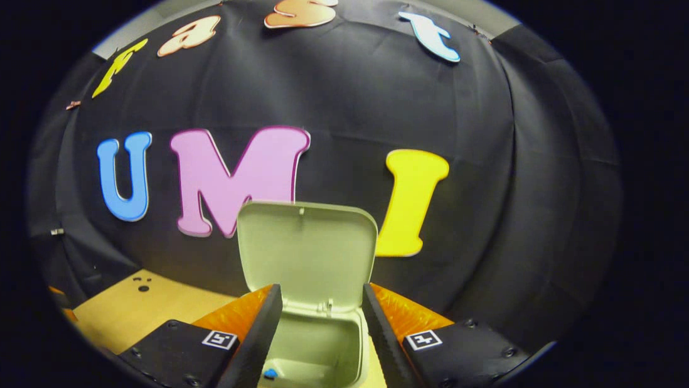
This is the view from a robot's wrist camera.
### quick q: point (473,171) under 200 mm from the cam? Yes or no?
No.

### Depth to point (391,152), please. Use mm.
Roughly 414 mm.

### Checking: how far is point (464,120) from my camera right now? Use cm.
Roughly 41.9 cm.

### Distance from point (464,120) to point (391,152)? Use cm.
Roughly 24.2 cm.

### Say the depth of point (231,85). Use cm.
Roughly 33.9 cm.

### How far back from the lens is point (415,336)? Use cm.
Roughly 6.2 cm.

